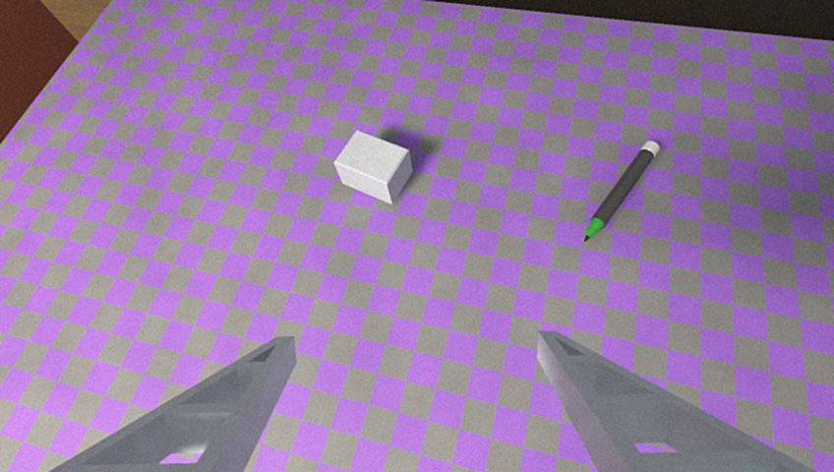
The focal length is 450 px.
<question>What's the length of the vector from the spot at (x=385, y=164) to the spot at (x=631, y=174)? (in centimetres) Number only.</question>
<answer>16.3</answer>
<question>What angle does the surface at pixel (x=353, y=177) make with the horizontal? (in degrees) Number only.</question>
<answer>90</answer>
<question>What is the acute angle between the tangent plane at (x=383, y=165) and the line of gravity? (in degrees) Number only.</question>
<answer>90</answer>
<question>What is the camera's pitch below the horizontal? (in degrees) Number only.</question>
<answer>64</answer>
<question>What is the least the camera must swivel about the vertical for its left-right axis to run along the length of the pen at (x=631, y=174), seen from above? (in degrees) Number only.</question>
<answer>51</answer>
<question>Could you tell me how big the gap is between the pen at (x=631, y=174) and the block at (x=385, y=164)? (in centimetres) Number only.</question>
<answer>12.5</answer>
